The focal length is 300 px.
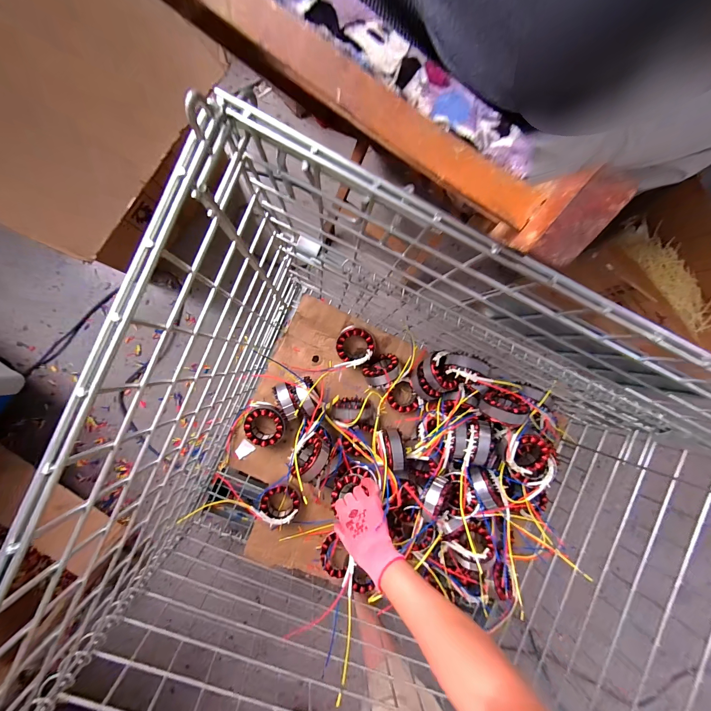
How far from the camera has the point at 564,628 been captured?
1.863 feet

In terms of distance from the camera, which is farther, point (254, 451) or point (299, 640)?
point (254, 451)

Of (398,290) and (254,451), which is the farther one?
(254,451)

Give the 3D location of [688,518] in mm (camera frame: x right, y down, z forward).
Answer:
(527, 258, 471)

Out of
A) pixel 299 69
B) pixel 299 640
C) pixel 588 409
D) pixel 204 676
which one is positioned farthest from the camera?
pixel 588 409

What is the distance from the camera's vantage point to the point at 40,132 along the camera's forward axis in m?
0.38

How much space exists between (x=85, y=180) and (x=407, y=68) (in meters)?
0.46

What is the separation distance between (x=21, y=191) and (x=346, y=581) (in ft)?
2.64

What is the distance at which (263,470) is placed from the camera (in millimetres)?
685

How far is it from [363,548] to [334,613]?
22.6 cm

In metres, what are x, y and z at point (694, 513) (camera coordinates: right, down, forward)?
(0.532, 0.248, 0.467)

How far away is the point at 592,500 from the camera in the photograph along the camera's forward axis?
2.045 ft

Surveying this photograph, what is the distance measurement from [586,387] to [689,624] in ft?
1.16

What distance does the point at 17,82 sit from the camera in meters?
0.35

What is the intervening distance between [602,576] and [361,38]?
874 mm

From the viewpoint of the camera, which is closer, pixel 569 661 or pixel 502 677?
pixel 502 677

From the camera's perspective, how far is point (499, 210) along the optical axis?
0.626 ft

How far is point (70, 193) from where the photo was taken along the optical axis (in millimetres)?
418

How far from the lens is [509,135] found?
0.893 ft

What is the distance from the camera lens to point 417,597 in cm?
38.2

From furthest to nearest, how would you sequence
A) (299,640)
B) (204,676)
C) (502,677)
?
(299,640)
(204,676)
(502,677)

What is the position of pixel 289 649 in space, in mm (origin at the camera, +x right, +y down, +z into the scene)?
(-107, 477, 484)

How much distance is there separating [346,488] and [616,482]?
539 mm
